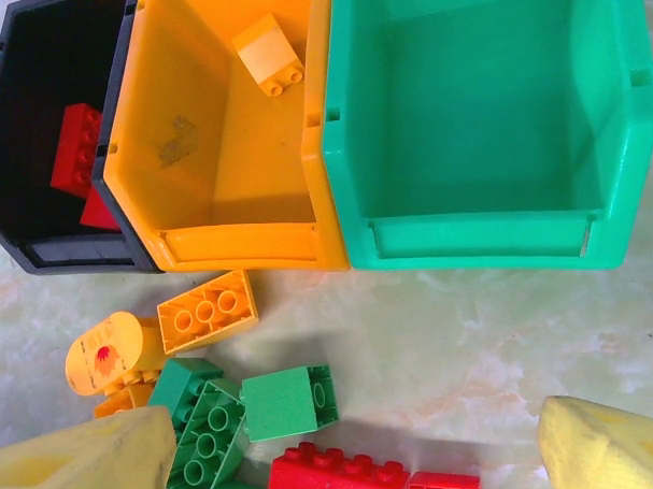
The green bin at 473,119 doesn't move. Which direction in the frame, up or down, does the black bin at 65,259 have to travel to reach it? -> up
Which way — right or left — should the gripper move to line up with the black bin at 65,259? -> left
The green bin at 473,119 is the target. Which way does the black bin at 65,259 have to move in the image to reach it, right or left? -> right
